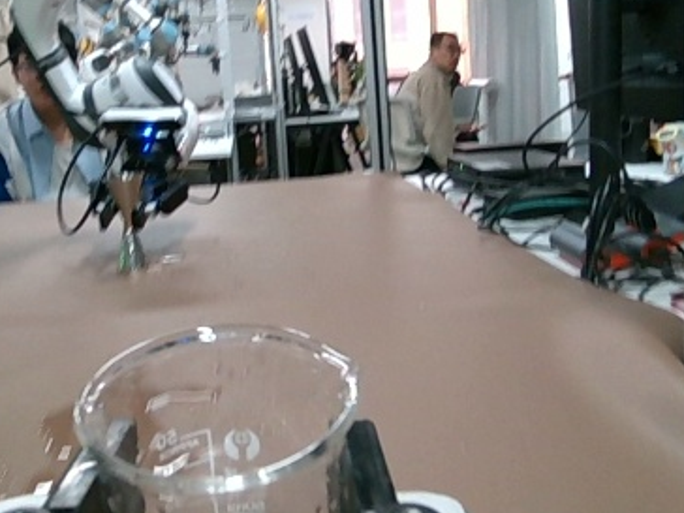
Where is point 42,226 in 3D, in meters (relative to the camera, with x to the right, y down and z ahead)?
(-0.525, -0.052, 1.237)

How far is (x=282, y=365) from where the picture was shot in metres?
0.163

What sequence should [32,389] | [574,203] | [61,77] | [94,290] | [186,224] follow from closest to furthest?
1. [32,389]
2. [94,290]
3. [61,77]
4. [574,203]
5. [186,224]

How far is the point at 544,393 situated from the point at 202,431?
1.284ft

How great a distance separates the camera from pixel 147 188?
91.2 cm

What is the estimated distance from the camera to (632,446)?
43.8cm

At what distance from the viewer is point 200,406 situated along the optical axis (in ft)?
0.533

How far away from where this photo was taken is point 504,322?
652 millimetres

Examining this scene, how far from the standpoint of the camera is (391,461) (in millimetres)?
437

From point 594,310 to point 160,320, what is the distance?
1.307ft

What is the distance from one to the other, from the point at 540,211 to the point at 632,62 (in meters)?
0.242

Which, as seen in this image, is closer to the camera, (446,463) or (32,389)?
(446,463)

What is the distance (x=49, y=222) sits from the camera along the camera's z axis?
4.106 ft

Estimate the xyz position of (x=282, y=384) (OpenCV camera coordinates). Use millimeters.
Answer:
(-13, 28, 162)

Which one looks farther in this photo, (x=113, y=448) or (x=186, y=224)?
(x=186, y=224)

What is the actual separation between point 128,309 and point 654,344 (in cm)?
48.4

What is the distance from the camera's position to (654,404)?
0.481 metres

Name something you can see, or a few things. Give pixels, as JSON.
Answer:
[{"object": "beaker", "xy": [220, 455]}]
